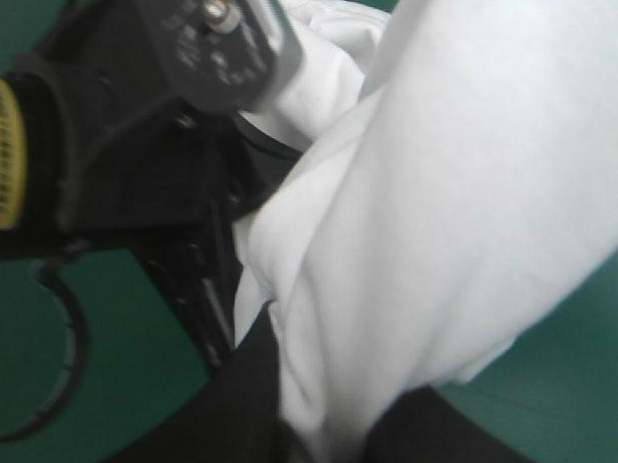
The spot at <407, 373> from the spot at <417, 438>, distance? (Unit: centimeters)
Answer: 1.8 centimeters
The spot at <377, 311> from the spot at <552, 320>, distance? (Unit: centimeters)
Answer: 15.8 centimeters
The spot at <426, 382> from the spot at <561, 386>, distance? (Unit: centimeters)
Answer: 15.3 centimeters
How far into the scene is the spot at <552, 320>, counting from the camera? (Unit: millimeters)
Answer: 215 millimeters
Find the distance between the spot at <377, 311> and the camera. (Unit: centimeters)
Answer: 8.8 centimeters
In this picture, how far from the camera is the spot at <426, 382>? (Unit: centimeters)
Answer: 9.1 centimeters
